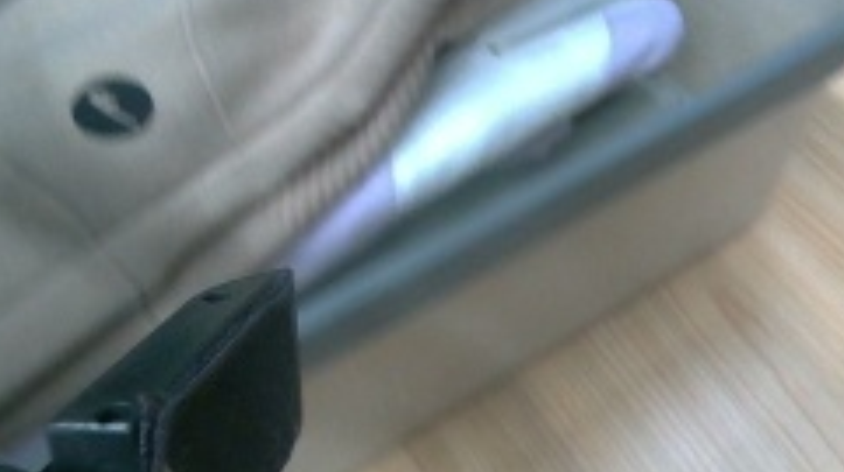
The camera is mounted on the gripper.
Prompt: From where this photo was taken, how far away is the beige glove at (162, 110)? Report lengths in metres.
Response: 0.162 m

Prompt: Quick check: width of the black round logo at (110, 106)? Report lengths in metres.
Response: 0.016 m

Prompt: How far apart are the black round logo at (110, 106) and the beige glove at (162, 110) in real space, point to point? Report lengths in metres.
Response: 0.010 m

